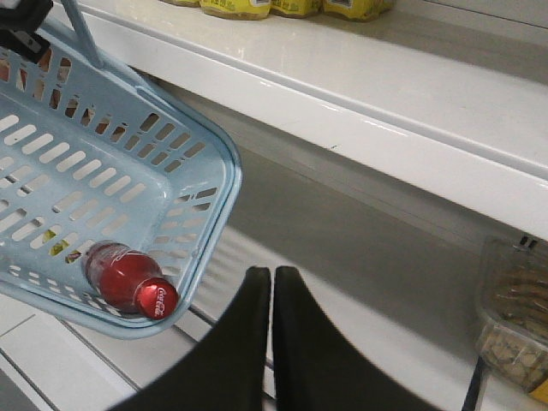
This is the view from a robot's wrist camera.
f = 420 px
1. Say the depth of the point at [131, 135]. Give it in centimeters. Number only.
43.5
2. From the camera, how far is the basket @ [51, 171] in centimeters? Number only.
43.0
3. What's the depth of the point at [206, 177] in this frame in centimeters? Number only.
42.0
4. Of the point at [290, 223] and the point at [27, 35], which sits deeper in the scene?
point at [290, 223]
5. please estimate depth for the point at [350, 171]
Give it in centimeters. Number only.
71.0
